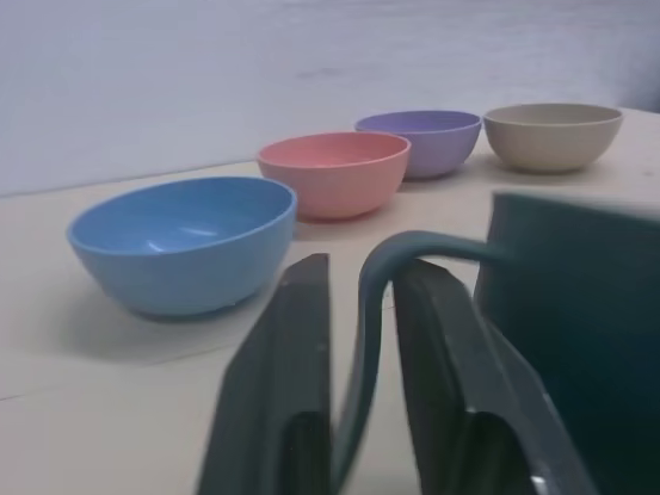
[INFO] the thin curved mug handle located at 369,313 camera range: 0.09 meters.
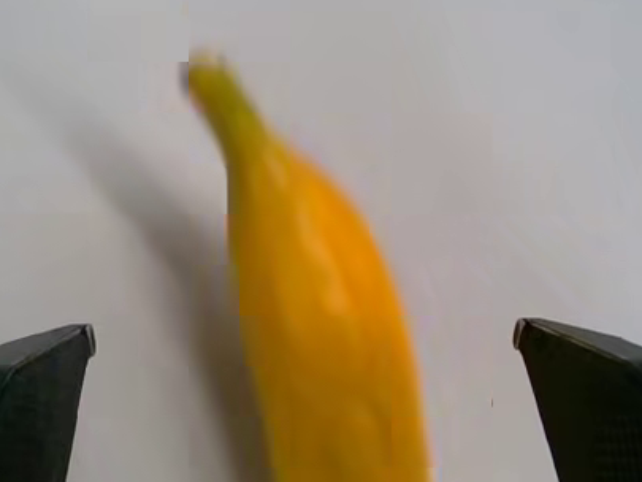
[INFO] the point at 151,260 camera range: 0.16 meters.
